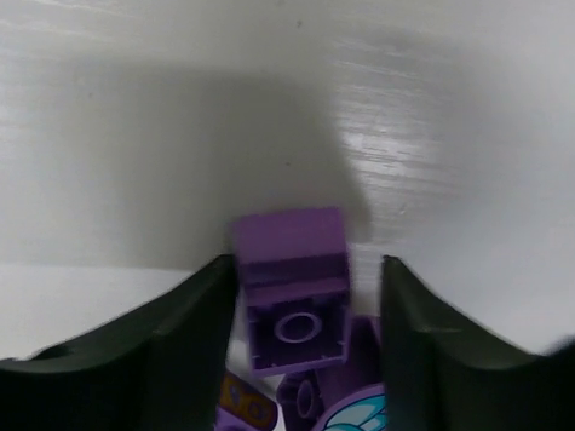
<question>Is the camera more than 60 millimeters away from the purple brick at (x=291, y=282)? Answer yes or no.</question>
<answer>yes</answer>
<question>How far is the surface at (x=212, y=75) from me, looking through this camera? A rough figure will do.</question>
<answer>~115 millimeters</answer>
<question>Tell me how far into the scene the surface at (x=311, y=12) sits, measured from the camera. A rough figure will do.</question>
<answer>~110 millimeters</answer>
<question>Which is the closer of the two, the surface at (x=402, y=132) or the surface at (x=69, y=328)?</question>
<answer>the surface at (x=402, y=132)</answer>
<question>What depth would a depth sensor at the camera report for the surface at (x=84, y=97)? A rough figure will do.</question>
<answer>~113 millimeters</answer>
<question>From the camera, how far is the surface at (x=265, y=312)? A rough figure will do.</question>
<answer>~136 millimeters</answer>
